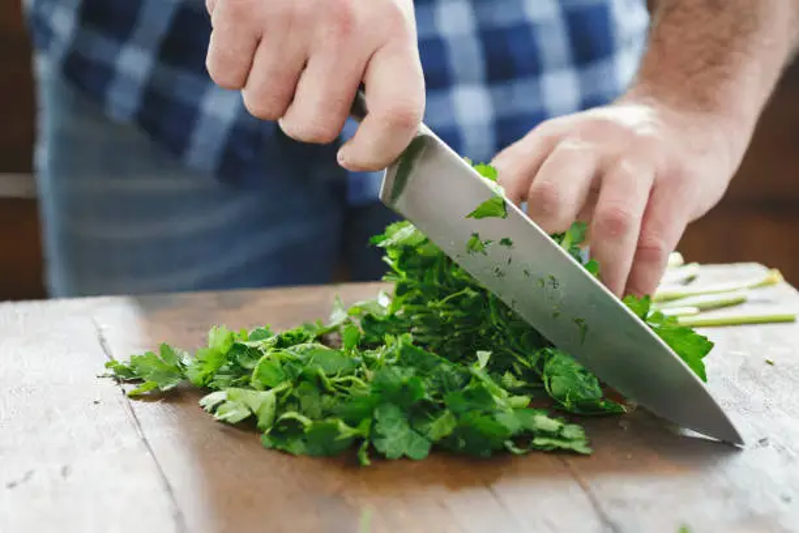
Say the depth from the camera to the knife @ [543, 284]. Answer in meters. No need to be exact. 0.65 meters.
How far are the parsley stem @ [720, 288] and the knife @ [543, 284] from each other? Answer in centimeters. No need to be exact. 21 centimeters.
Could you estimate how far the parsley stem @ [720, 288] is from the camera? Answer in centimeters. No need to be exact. 83 centimeters.
